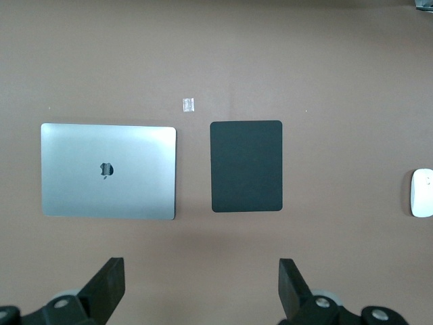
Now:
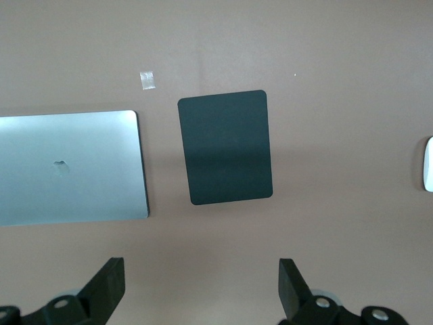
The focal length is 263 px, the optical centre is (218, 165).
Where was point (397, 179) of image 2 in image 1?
[388, 204]
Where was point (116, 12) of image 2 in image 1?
[170, 52]
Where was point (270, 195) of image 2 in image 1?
[280, 209]
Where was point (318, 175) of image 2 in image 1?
[321, 195]
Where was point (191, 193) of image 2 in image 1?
[212, 202]
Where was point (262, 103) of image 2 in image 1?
[278, 131]
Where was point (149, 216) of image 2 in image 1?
[174, 218]
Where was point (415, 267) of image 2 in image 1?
[406, 287]
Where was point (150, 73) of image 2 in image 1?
[191, 100]
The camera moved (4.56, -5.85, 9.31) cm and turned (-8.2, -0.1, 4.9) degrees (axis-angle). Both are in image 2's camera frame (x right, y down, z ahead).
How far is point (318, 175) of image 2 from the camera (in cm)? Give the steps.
In image 1: (321, 195)
Lens distortion: small
Corrected for the turn = (321, 195) rotated by (8.2, 0.1, -4.9) degrees = (322, 148)
Disparity in y = 148 - 175 = -27 px
Pixels from centre = 148 - 165 = -17 px
Depth = (focal length * move down - pixels from centre * move ahead) / disparity = (263 * (-5.85) - (-17) * 9.31) / (-27) = (-1538.55 - (-158.27)) / (-27) = -1380.28 / (-27) = 51.1 cm
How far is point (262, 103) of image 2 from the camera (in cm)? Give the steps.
In image 1: (278, 131)
Lens distortion: small
Corrected for the turn = (278, 131) rotated by (8.2, 0.1, -4.9) degrees = (275, 86)
Disparity in y = 86 - 103 = -17 px
Pixels from centre = 86 - 165 = -79 px
Depth = (focal length * move down - pixels from centre * move ahead) / disparity = (263 * (-5.85) - (-79) * 9.31) / (-17) = (-1538.55 - (-735.49)) / (-17) = -803.06 / (-17) = 47.2 cm
